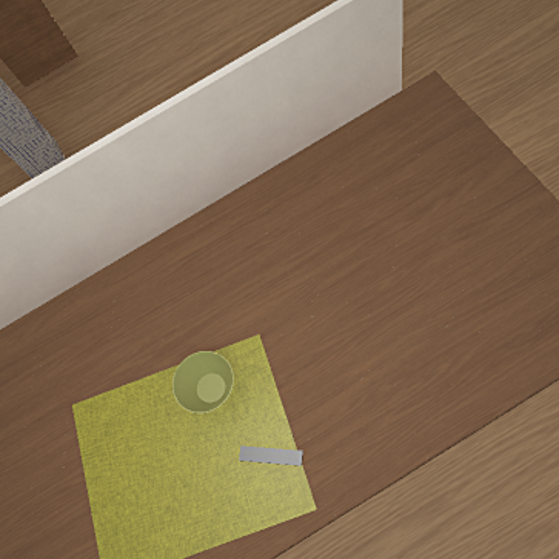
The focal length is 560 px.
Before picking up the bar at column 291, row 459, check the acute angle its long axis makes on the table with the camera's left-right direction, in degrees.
About 7°.
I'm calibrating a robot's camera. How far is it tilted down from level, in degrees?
About 63°.
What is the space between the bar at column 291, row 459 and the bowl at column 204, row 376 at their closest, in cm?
About 8.3 cm.
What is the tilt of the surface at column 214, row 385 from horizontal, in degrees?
About 2°.
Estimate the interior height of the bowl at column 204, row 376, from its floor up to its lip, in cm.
About 4.8 cm.
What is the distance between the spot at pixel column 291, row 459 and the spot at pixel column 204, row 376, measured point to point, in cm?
About 23.2 cm.
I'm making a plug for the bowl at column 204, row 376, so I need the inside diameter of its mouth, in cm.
About 11.2 cm.
